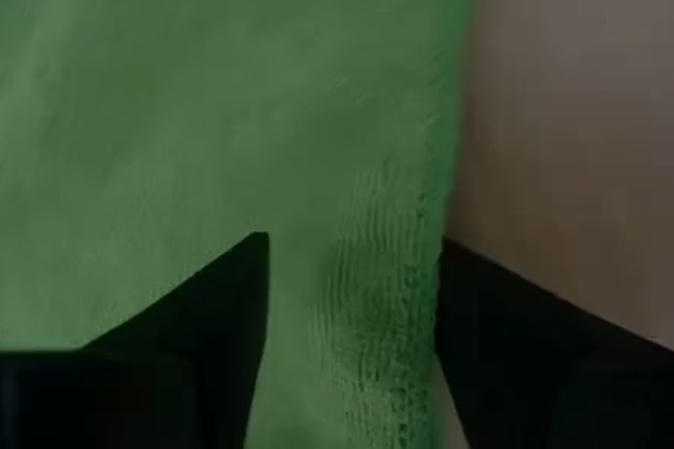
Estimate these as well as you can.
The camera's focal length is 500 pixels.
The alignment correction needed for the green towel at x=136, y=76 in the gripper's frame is 60 millimetres to the left and 33 millimetres up.
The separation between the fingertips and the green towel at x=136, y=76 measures 83 millimetres.
